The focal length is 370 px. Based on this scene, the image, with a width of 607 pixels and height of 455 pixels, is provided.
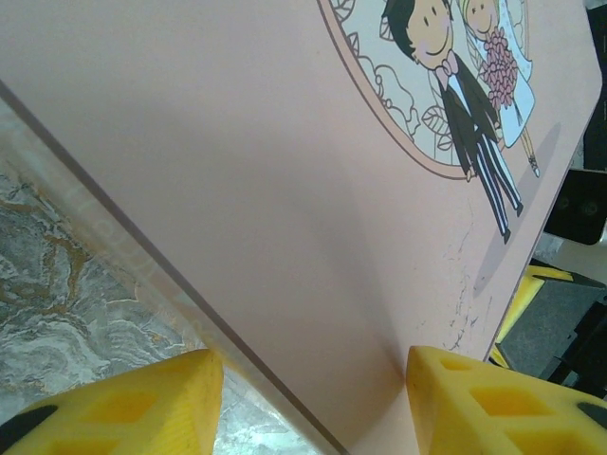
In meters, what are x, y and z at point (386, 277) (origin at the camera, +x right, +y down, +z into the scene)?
(0.020, 0.012, 0.094)

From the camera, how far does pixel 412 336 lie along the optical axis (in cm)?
10.1

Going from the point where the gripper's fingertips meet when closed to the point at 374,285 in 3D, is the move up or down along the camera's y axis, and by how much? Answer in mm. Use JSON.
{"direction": "up", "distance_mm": 21}

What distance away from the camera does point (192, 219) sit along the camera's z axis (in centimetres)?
6.7

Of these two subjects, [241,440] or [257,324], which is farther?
[241,440]

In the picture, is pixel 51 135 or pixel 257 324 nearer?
pixel 51 135

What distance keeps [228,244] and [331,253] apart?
0.079 feet

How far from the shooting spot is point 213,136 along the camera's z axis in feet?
0.224

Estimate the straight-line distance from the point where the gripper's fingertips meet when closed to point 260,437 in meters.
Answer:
0.097

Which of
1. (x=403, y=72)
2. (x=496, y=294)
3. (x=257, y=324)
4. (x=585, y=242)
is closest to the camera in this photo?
(x=257, y=324)

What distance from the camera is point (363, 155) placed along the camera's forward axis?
0.289 ft

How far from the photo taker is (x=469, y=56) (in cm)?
12.0

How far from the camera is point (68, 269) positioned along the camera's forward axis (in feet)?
0.403

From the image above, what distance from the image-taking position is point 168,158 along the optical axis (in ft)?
0.211

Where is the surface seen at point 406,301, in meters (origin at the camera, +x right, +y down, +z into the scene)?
(0.026, 0.020, 0.099)

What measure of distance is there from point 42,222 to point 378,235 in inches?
4.20

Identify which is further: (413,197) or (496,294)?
(496,294)

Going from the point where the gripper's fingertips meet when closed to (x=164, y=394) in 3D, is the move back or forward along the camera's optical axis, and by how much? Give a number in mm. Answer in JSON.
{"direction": "back", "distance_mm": 26}

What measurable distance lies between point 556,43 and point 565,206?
0.325 feet

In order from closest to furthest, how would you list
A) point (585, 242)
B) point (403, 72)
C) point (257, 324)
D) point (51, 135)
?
point (51, 135) → point (257, 324) → point (403, 72) → point (585, 242)

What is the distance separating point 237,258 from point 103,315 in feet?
0.277

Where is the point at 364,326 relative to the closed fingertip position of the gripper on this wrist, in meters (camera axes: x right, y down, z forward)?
(0.012, -0.011, -0.003)

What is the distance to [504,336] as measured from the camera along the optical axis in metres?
0.164

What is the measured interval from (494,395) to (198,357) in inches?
2.40

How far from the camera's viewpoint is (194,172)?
6.7 cm

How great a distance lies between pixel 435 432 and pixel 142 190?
0.072 m

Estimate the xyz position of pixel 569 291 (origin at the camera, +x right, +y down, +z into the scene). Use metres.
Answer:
(0.122, 0.030, 0.172)
